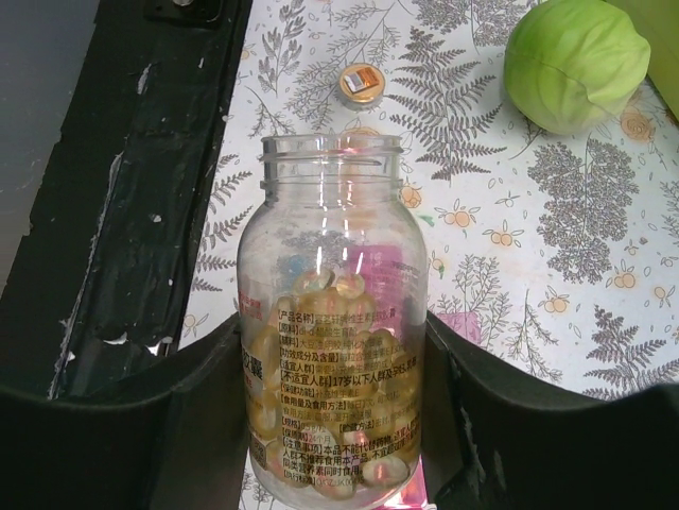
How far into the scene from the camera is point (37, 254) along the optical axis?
0.303 m

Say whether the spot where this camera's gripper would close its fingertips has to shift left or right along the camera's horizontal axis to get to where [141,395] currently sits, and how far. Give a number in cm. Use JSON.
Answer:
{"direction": "left", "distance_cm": 3.2}

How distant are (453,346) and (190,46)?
376 mm

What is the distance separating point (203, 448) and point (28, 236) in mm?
310

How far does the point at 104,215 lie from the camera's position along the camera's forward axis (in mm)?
315

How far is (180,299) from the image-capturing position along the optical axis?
11.81 inches

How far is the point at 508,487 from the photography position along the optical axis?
6.5 centimetres

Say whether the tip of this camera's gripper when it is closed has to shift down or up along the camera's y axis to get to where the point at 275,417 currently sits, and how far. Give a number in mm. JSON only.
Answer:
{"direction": "down", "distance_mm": 19}

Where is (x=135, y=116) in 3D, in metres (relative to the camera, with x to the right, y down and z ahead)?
(-0.170, -0.119, 0.343)

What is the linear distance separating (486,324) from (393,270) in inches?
8.80

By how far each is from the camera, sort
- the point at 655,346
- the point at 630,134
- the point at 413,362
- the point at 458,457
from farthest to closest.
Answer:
the point at 630,134 → the point at 655,346 → the point at 413,362 → the point at 458,457

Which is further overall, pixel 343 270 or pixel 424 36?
pixel 424 36

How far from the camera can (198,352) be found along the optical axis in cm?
9.8

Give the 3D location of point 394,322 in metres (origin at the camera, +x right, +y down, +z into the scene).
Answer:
(0.013, 0.015, 0.101)

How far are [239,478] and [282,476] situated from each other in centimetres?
1.6

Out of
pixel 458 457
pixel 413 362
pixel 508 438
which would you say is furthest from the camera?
pixel 413 362

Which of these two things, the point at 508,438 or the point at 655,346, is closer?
the point at 508,438

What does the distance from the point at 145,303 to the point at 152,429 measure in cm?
26.3

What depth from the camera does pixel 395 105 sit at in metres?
0.352

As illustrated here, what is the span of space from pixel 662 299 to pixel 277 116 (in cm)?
33.0

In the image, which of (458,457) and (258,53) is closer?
(458,457)

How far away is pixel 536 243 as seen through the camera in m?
0.318

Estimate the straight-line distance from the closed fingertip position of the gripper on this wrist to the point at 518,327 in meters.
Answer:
0.200

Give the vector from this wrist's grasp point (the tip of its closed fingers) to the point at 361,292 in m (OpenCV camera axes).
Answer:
(0.006, -0.012, -0.053)

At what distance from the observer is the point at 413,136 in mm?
344

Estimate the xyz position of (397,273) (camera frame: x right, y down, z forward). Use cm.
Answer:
(1.4, 0.3, 10.0)

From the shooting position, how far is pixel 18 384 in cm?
27.6
